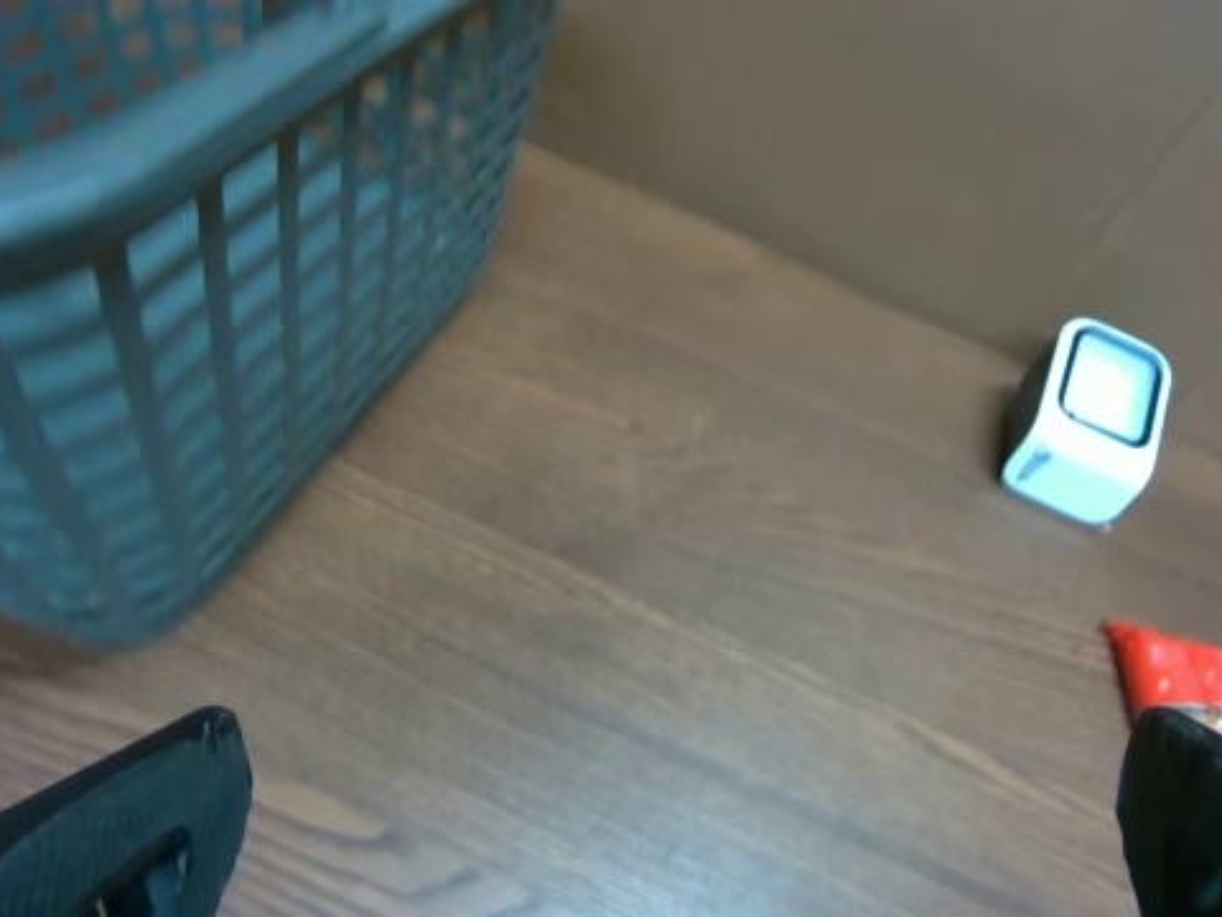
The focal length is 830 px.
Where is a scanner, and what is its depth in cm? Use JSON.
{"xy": [1090, 421], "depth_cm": 57.3}
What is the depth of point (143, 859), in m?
0.076
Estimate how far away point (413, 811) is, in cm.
36.2
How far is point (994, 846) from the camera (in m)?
0.429
